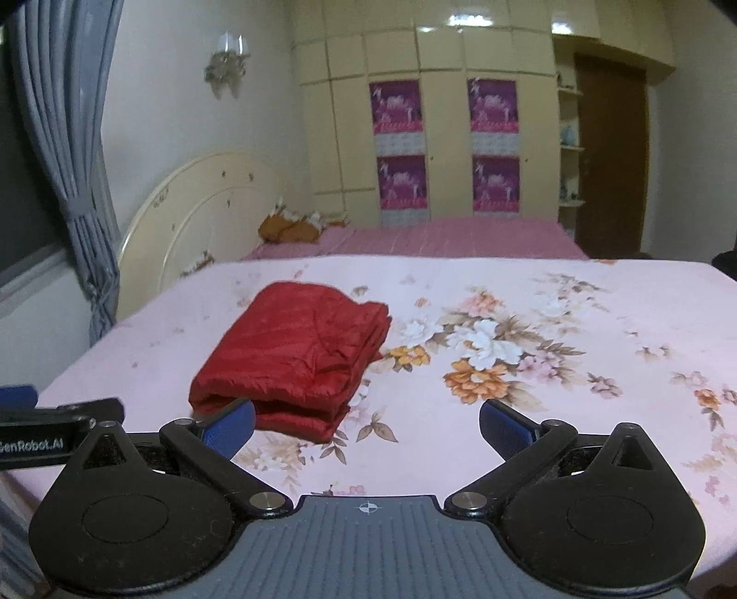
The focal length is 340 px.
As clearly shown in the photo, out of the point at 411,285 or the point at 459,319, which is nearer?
the point at 459,319

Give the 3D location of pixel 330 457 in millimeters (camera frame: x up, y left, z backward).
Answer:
(-157, 46, -368)

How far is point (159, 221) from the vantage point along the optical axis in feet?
3.841

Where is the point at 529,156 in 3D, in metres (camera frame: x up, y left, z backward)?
(1.239, -1.214, -2.232)

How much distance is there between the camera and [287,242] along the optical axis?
2.001 m

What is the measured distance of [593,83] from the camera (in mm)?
2052

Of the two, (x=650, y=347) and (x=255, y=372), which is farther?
(x=650, y=347)

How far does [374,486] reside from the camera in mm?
330

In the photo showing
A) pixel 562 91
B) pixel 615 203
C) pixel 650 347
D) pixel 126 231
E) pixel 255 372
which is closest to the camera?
pixel 255 372

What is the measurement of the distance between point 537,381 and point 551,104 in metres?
2.548

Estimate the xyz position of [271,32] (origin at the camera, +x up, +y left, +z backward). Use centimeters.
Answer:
(207.6, 71.8, -177.8)

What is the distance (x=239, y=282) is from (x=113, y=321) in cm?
55.5

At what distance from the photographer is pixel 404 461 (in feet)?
1.170

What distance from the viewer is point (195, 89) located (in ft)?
4.226

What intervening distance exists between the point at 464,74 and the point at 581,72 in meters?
1.243

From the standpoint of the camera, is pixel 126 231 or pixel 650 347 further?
pixel 126 231

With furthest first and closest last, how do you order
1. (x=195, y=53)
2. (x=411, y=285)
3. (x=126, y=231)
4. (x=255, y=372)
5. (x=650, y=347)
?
1. (x=195, y=53)
2. (x=126, y=231)
3. (x=411, y=285)
4. (x=650, y=347)
5. (x=255, y=372)

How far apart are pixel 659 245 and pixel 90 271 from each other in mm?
4140

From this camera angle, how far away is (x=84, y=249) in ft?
2.688

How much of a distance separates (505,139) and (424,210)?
873mm

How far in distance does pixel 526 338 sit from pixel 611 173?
3074 mm

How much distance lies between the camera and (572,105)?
87.66 inches

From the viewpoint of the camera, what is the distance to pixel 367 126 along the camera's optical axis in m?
2.364
